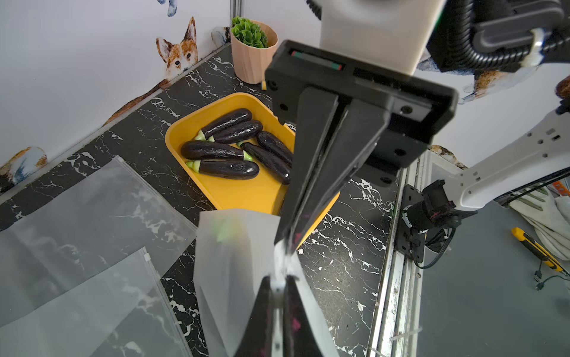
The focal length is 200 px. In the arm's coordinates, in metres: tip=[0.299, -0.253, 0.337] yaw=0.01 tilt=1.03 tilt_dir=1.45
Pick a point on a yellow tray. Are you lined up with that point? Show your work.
Yellow tray: at (247, 191)
Spot straight below the gripper: (241, 300)
Error right in the picture ≈ -0.005 m, ignoring height (the point only appears right of the landing spot because of the viewpoint)
Error up in the picture ≈ 0.200 m
Picture right, in the arm's axes = (cos(yaw), sin(yaw)) = (cos(0.01), sin(0.01)) = (1.000, 0.010)
Picture up, in the arm's axes = (-sin(yaw), cos(yaw)) = (-0.010, 1.000)
Move = error right × picture right + error up × picture up = -0.005 × (1.000, 0.010) + 0.200 × (-0.010, 1.000) = (-0.007, 0.200) m
New position = tip + move = (0.299, -0.253) + (-0.007, 0.200) = (0.292, -0.053) m
Length of the move = √((-0.007)² + 0.200²) = 0.200 m
Lined up (within 0.02 m)? 0.200 ≥ 0.02, so no
